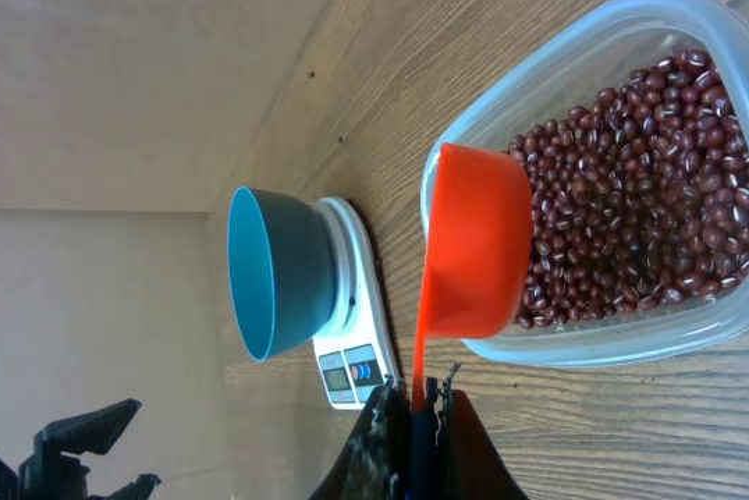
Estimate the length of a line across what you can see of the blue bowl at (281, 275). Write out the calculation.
Physical size ~ 13.9 cm
Edges: (272, 192), (290, 347)
Size in the image = sqrt((290 - 272)**2 + (347 - 192)**2) = 156 px
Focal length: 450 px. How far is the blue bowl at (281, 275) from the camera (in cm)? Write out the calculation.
Depth = focal length * physical size / size in the image = 450 * 13.9 / 156 = 40.1 cm
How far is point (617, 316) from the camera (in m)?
0.19
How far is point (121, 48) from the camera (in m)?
0.50
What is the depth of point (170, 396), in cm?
103.5
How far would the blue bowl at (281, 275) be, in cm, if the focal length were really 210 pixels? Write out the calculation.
Depth = focal length * physical size / size in the image = 210 * 13.9 / 156 = 18.7 cm
